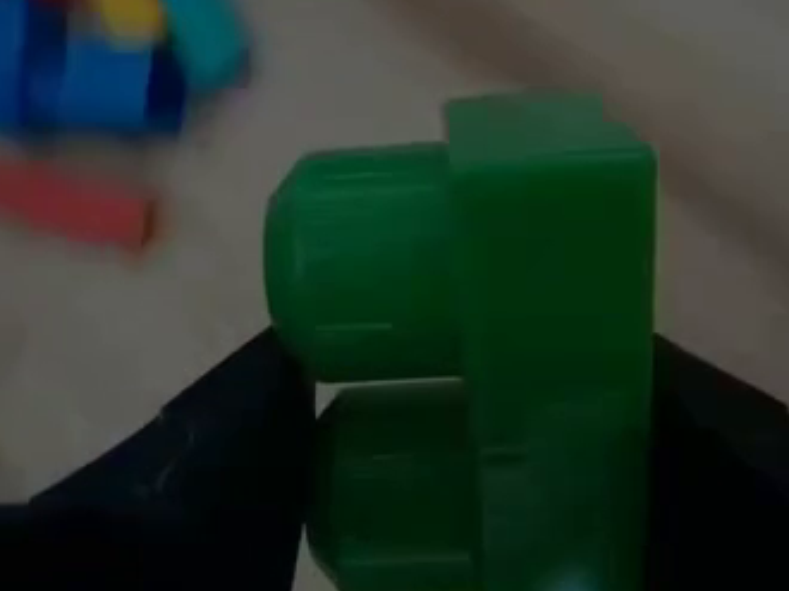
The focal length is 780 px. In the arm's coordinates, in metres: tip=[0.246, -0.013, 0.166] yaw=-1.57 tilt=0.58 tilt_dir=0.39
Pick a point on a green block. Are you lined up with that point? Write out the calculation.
Green block: pixel (529, 352)
Where the gripper would land: (454, 343)
Offset right in the image: about 0.012 m
Offset up in the image: about -0.001 m
Image right, in the arm's axes = (cos(yaw), sin(yaw)) = (cos(-1.57), sin(-1.57)) = (0.001, -1.000)
Image up, in the arm's axes = (-sin(yaw), cos(yaw)) = (1.000, 0.001)
Move = offset right * image right + offset up * image up = 0.012 * (0.001, -1.000) + (-0.001) * (1.000, 0.001) = (-0.001, -0.012) m
Goal = tip + move = (0.246, -0.013) + (-0.001, -0.012) = (0.245, -0.025) m
Distance to move = sqrt((-0.001)^2 + (-0.012)^2) = 0.012 m
Lined up (within 0.02 m)? 0.012 < 0.02, so yes
